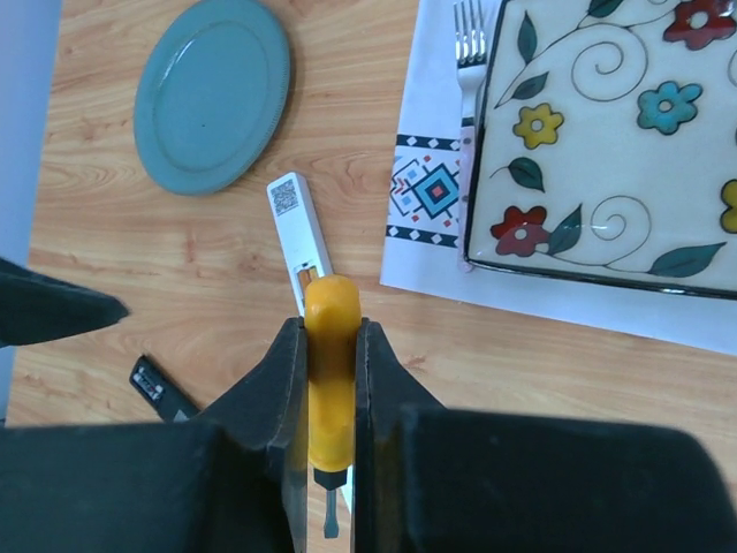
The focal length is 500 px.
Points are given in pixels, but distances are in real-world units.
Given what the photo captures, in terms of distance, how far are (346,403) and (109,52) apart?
26.56 inches

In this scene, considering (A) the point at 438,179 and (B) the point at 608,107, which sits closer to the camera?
(B) the point at 608,107

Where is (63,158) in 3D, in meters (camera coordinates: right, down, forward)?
(-0.424, -0.164, 0.652)

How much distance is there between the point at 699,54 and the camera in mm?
336

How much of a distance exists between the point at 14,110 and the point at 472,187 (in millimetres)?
684

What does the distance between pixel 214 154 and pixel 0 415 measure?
0.554 m

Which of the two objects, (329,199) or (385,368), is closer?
(385,368)

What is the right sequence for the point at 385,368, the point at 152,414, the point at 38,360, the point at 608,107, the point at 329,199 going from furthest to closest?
the point at 38,360, the point at 152,414, the point at 329,199, the point at 608,107, the point at 385,368

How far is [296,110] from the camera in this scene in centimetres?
48.7

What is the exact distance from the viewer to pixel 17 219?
68.9 cm

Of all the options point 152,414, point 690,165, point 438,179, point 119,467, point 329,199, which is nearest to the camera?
point 119,467

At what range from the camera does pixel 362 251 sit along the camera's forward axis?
0.444m

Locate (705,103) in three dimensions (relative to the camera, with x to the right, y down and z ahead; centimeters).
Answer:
(21.6, -11.2, 33.2)

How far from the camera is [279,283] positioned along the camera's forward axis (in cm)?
48.0

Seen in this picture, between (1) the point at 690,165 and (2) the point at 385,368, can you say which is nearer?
(2) the point at 385,368

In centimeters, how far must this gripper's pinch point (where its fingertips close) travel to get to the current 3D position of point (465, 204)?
27.2

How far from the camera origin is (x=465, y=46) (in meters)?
0.406

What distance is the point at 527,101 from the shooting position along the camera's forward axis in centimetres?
37.7

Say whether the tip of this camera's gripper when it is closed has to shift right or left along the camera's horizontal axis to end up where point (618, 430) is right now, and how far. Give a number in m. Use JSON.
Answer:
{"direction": "right", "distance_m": 0.035}

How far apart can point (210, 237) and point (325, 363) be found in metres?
0.423

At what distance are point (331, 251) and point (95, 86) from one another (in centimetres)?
44.4

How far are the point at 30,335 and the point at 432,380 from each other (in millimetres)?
287

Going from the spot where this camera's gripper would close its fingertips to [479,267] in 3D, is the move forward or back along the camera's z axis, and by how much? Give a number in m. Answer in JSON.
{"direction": "forward", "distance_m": 0.228}

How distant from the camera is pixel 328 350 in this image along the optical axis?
0.134 meters

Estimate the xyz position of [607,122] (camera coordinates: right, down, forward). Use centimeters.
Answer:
(16.6, -10.7, 35.6)

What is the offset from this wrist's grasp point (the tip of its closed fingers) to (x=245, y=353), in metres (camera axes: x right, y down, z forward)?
(-0.106, 0.060, 0.342)

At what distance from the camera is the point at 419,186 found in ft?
1.369
